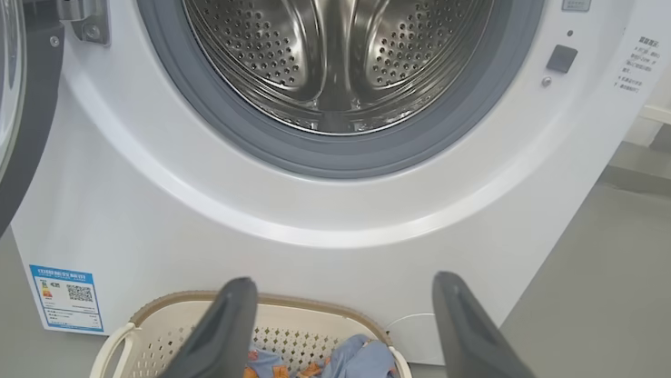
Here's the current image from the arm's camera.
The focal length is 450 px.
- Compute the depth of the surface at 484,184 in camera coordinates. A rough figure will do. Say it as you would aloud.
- forty-seven centimetres
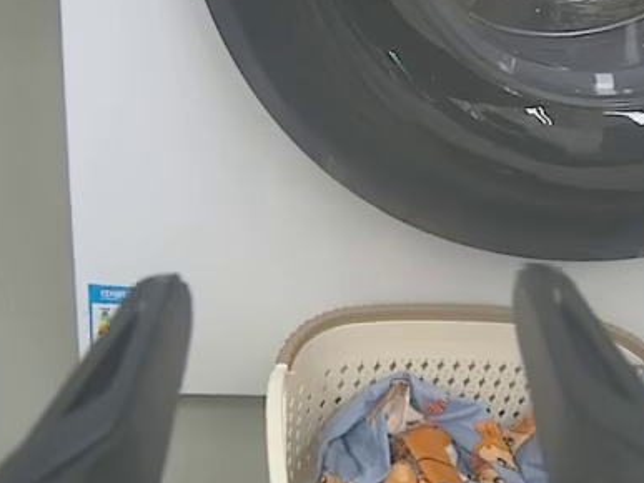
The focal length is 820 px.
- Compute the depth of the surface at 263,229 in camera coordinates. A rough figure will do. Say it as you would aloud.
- fifty-three centimetres
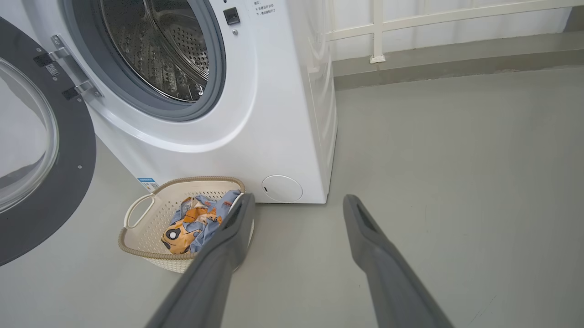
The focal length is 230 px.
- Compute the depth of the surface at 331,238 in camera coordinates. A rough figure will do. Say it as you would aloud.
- fifty-one centimetres
